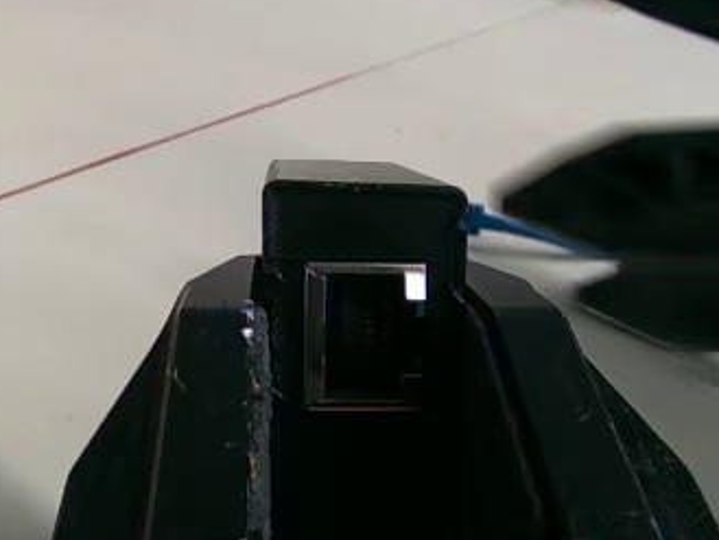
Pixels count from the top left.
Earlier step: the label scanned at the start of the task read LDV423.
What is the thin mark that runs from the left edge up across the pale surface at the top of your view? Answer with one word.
Line
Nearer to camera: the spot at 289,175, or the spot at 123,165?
the spot at 289,175
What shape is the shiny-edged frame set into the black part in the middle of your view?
The shiny-edged frame is rectangular.
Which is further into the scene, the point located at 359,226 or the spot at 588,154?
the spot at 588,154
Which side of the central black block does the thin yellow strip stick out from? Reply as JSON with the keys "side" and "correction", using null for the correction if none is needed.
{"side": "right", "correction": "The thin strip is blue, not yellow."}
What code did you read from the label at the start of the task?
The label I scanned at the start read LDV423.
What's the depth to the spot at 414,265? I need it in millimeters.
85 mm
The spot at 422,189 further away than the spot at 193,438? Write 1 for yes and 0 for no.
1
